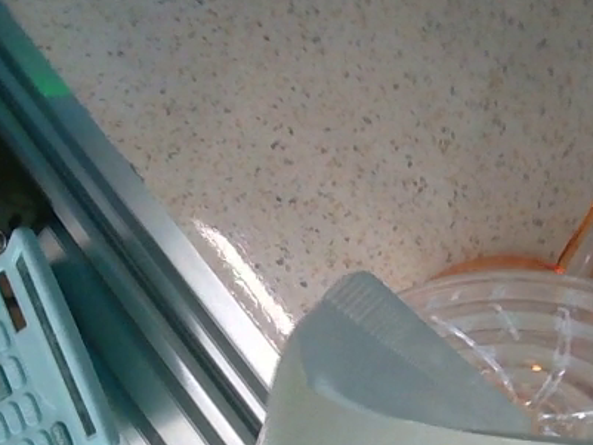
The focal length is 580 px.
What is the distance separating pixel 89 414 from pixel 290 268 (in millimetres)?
121

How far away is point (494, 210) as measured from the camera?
0.843 feet

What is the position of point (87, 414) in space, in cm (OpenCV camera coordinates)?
(-10.2, 9.4, 28.0)

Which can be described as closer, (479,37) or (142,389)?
(479,37)

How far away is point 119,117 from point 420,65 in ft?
0.535

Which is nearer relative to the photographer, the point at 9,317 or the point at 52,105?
the point at 9,317

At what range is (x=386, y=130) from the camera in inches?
10.80

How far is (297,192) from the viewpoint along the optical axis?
0.944 feet

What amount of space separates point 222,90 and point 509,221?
0.155 m

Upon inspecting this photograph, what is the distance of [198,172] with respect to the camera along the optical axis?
30.6cm

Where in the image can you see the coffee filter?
(355, 411)

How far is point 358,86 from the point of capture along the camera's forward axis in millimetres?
280

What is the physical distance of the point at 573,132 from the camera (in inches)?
9.73

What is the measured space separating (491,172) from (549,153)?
0.025 metres

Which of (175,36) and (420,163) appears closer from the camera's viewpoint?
(420,163)

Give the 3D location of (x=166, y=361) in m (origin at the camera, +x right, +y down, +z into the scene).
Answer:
(-0.070, 0.075, 0.311)

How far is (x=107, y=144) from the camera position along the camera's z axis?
1.072ft

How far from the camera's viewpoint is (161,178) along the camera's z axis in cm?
31.4
